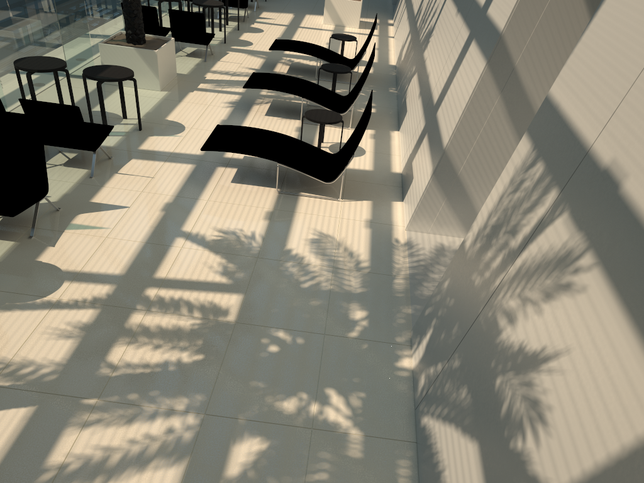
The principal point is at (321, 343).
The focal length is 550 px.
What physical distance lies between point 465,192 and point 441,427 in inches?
138

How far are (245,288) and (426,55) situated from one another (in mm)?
5917

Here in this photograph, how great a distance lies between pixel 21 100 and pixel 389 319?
16.3ft

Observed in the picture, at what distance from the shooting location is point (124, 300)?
5.11 m

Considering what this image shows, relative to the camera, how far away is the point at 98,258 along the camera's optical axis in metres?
5.59

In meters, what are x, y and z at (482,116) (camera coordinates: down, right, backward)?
(-2.38, 1.68, -5.74)

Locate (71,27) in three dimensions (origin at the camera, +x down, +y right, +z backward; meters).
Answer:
(-5.34, -4.24, -9.27)

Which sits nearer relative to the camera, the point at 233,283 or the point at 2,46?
the point at 233,283

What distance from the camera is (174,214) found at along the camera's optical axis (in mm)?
6414

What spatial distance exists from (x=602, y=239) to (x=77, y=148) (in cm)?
634

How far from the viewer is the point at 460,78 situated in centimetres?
624

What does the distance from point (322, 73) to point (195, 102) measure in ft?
11.2

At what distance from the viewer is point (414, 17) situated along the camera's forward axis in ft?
38.7

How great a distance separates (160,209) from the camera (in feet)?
21.2

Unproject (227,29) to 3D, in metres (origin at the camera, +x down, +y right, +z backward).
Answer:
(-7.80, -2.35, -13.61)

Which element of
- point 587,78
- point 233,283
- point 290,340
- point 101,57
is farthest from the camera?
point 101,57

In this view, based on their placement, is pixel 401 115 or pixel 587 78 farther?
pixel 401 115

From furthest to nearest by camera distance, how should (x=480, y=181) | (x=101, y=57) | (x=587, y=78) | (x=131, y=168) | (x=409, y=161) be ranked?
1. (x=101, y=57)
2. (x=409, y=161)
3. (x=131, y=168)
4. (x=480, y=181)
5. (x=587, y=78)

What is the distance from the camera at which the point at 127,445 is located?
12.7 feet

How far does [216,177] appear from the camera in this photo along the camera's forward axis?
726cm

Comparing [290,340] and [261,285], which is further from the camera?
[261,285]

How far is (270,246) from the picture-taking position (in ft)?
19.9

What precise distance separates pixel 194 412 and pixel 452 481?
77.7 inches
